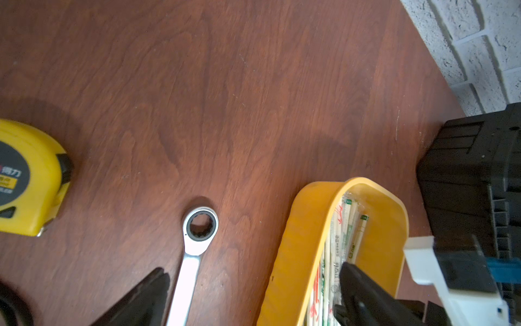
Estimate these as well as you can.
Give the depth of the silver wrench relative to the camera. (Unit: inches) Number only. 6.3
By how much, and which way, is the silver wrench off to the side of the gripper? (Unit: inches) Number only. Count right as positive. -2.0
